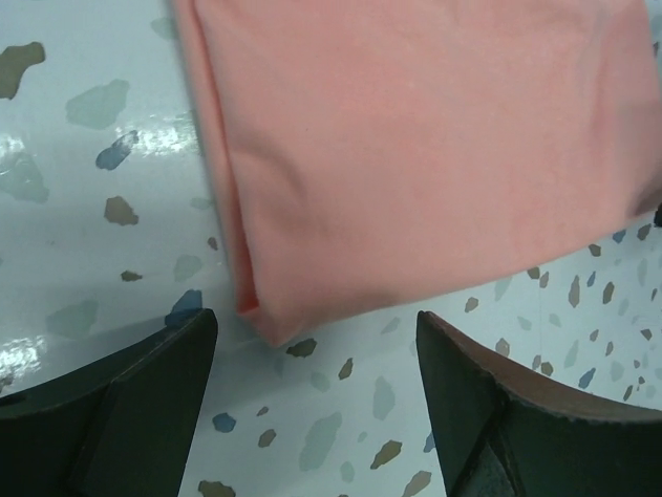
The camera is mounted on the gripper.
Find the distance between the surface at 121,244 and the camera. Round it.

14 centimeters

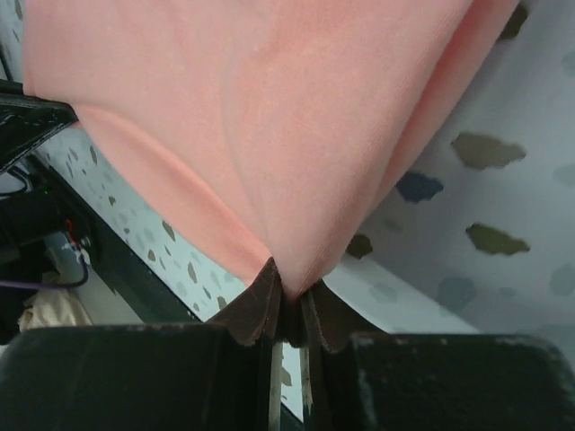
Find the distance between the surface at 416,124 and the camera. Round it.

11 centimeters

